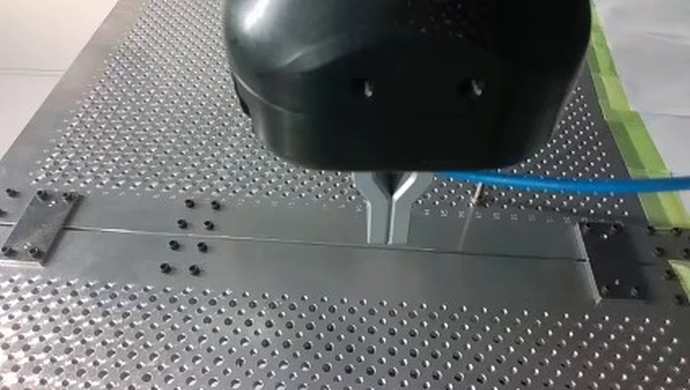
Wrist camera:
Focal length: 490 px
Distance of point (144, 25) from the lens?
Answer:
83.1 cm
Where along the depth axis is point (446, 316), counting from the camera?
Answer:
49.1 cm
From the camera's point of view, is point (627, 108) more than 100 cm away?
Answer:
no
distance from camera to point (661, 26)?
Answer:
87.8 cm
